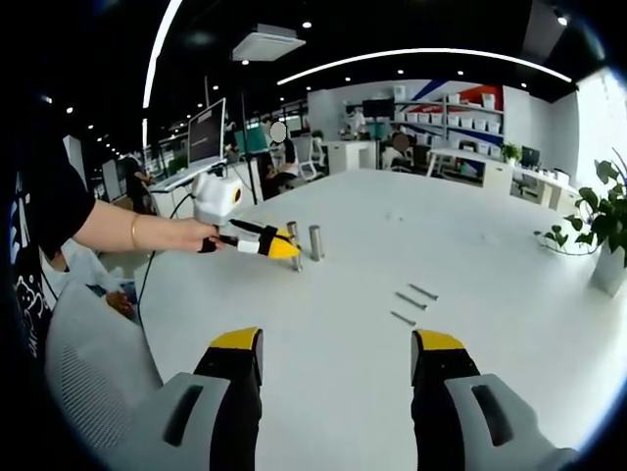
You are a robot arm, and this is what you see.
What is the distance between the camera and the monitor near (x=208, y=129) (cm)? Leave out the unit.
64.6
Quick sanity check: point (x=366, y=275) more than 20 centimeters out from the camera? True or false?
True.
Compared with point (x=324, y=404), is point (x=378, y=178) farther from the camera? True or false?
True.
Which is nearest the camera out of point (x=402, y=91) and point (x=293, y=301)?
point (x=293, y=301)
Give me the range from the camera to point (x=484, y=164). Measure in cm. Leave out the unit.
204.2
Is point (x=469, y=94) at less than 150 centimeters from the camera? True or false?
False.
